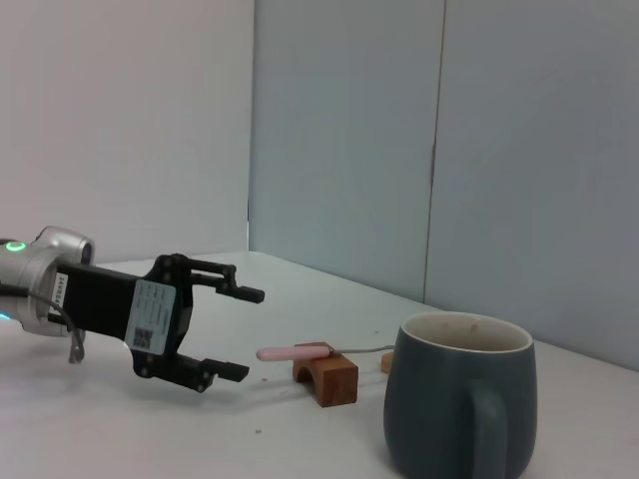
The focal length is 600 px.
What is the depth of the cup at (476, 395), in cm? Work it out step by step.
True size ≈ 8.7 cm
Opposite edges: (386, 395), (536, 395)
Size in pixels = 536 − 386 = 150 px
Distance = focal length × true size / size in pixels = 600 × 8.7 / 150 = 34.8 cm
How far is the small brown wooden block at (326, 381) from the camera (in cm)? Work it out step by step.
True size ≈ 3.5 cm
Opposite edges: (323, 358), (330, 406)
Size in pixels = √((330 − 323)² + (406 − 358)²) = 49 px
Distance = focal length × true size / size in pixels = 600 × 3.5 / 49 = 42.9 cm
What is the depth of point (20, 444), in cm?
38.2
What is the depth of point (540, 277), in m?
0.63
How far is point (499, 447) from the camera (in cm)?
30.8
